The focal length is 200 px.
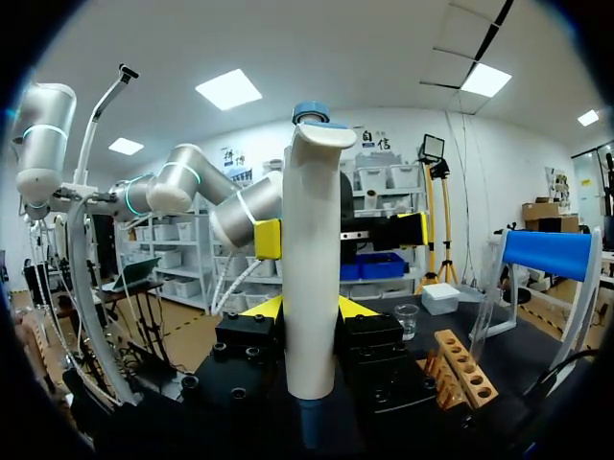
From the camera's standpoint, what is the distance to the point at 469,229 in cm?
206.7

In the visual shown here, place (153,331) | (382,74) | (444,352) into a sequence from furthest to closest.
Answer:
1. (382,74)
2. (153,331)
3. (444,352)

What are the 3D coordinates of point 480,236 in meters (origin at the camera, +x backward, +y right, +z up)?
(-2.030, 2.285, -0.164)

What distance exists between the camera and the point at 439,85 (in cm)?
162.4

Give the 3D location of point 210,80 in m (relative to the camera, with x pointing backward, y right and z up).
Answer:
(-1.511, -1.044, 1.497)

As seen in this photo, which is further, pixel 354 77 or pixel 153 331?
pixel 354 77

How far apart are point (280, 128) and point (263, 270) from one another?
1913 millimetres

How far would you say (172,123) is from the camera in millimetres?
2149

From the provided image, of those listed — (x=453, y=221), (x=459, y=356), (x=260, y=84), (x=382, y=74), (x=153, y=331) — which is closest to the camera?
(x=459, y=356)

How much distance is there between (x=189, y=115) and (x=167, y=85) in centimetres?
73.5

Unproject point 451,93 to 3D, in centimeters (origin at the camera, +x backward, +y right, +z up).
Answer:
(-170.3, 178.7, 166.8)

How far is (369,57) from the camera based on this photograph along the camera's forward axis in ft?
4.620

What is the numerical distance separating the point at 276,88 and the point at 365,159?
1373 millimetres

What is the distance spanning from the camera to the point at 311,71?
1.663 metres

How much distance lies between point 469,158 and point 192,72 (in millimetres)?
3537

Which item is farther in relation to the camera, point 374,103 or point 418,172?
point 374,103

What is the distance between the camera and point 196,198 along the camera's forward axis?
7.224 feet

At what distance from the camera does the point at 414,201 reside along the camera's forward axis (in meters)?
2.100

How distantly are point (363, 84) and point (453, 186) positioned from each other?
1685 millimetres

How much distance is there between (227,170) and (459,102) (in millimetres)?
3499

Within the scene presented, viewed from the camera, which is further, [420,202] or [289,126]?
[289,126]

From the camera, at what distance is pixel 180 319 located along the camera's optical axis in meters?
1.924

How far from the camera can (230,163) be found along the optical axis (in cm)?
274.5
